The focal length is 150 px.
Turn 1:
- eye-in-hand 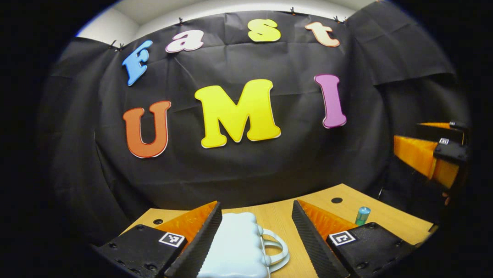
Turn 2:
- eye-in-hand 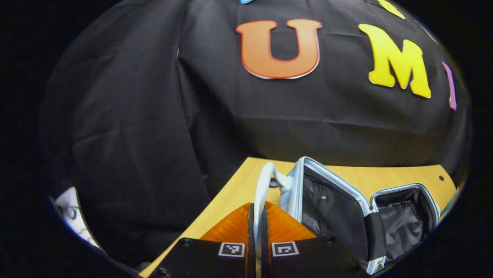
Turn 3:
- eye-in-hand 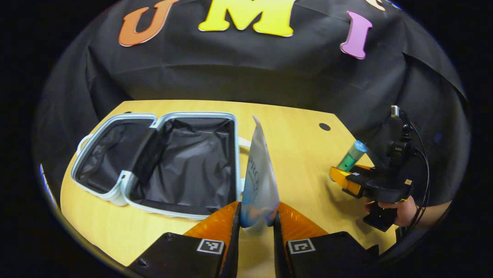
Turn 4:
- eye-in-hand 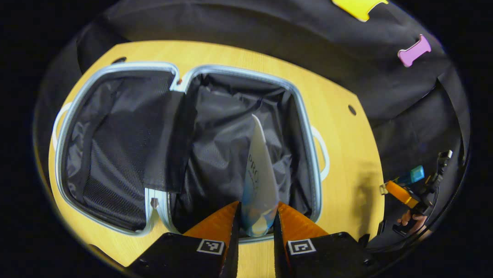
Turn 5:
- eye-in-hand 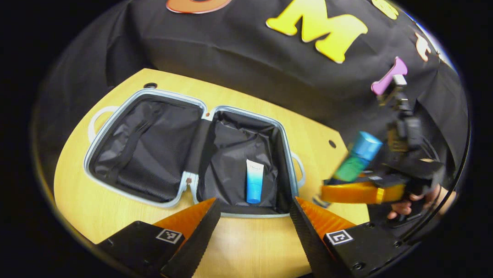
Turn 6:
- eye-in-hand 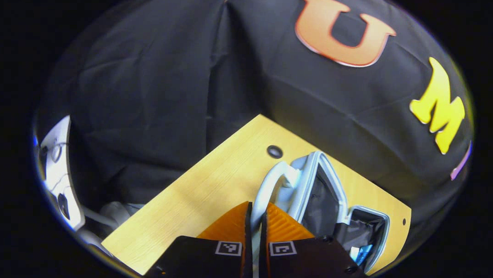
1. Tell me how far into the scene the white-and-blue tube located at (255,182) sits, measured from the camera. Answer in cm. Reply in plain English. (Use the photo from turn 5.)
31.4 centimeters, roughly.
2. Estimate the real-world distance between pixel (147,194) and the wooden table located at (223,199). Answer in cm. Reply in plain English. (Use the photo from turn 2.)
My estimate is 39.8 centimeters.
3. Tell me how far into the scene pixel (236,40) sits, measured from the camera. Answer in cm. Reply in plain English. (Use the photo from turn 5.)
40.2 centimeters, roughly.
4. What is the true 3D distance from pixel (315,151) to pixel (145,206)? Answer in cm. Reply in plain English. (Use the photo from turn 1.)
Somewhere around 93.7 centimeters.
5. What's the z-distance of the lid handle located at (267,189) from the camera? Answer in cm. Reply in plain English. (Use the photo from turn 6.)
Depth: 13.1 centimeters.
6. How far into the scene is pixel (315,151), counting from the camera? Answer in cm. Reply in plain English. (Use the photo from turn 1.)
Maybe 58.7 centimeters.
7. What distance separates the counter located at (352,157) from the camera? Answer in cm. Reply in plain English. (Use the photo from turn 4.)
The counter located at (352,157) sits about 35.2 centimeters away.
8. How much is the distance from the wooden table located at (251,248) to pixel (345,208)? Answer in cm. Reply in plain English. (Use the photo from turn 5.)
Around 39.9 centimeters.
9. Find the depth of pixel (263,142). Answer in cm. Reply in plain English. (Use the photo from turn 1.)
Estimated at 57.5 centimeters.
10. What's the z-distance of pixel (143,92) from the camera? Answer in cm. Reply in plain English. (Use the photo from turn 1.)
Roughly 55.2 centimeters.
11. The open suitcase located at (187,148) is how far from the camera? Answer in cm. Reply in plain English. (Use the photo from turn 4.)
The open suitcase located at (187,148) sits about 19.9 centimeters away.
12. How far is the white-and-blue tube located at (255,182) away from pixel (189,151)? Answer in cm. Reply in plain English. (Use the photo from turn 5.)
16.1 centimeters
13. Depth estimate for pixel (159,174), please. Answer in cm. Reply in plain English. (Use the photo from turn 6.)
Its depth is about 61.1 centimeters.
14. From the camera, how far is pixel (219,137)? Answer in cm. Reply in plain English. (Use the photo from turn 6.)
Maybe 70.2 centimeters.
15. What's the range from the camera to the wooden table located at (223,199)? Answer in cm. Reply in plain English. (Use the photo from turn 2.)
It's about 32.7 centimeters away.
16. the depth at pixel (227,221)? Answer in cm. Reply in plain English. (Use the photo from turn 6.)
That's 9.5 centimeters.
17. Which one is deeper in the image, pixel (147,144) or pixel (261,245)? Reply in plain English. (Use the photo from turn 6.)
Pixel (147,144) is the farther one.
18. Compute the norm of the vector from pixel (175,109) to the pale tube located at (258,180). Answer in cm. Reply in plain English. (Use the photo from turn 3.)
~53.8 centimeters
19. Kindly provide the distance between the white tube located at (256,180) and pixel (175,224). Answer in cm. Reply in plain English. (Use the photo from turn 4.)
approx 12.3 centimeters
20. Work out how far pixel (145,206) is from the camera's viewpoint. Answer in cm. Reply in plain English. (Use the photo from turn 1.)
Depth: 56.9 centimeters.
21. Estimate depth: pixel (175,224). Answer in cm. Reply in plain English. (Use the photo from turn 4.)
It's roughly 12.8 centimeters from the lens.
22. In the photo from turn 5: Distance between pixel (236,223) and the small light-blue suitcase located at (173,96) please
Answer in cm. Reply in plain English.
They're about 37.7 centimeters apart.
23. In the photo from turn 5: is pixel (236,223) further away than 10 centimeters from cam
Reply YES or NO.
YES
